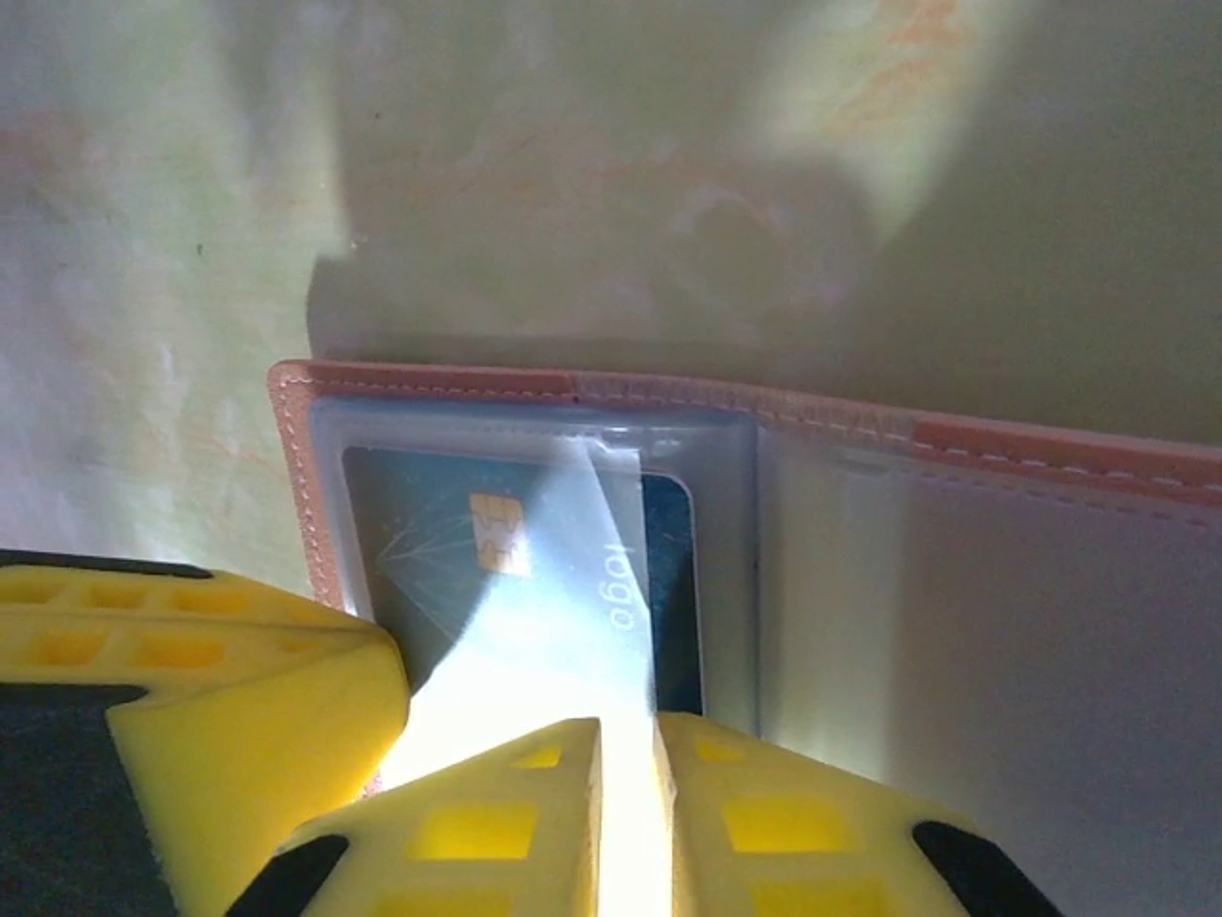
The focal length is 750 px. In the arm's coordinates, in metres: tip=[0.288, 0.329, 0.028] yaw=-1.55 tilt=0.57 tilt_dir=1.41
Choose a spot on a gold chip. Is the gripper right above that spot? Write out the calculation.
Gold chip: at (501, 535)
Spot straight below the gripper: (645, 733)
Error right in the image ≈ -0.019 m
Error up in the image ≈ 0.024 m
Image right, in the arm's axes = (cos(yaw), sin(yaw)) = (cos(-1.55), sin(-1.55)) = (0.021, -1.000)
Image up, in the arm's axes = (-sin(yaw), cos(yaw)) = (1.000, 0.021)
Move = error right · image right + error up · image up = -0.019 · (0.021, -1.000) + 0.024 · (1.000, 0.021) = (0.024, 0.020) m
New position = tip + move = (0.288, 0.329) + (0.024, 0.020) = (0.312, 0.349) m
Length of the move = √(0.024² + 0.020²) = 0.031 m
Lined up (within 0.02 m)? 0.031 ≥ 0.02, so no
